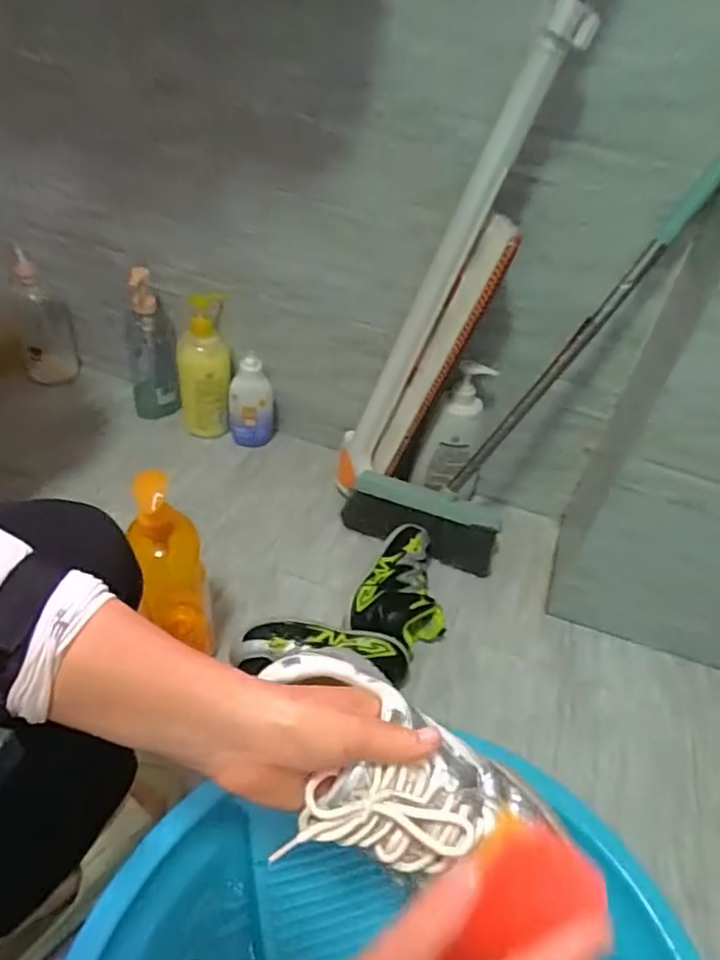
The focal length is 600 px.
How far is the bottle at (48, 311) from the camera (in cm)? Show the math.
Opposite edges: (21, 248), (44, 385)
Physical size ≈ 24.7 cm
Size in pixels = √((44 − 21)² + (385 − 248)²) = 139 px
Depth = focal length × physical size / size in pixels = 600 × 24.7 / 139 = 106.6 cm
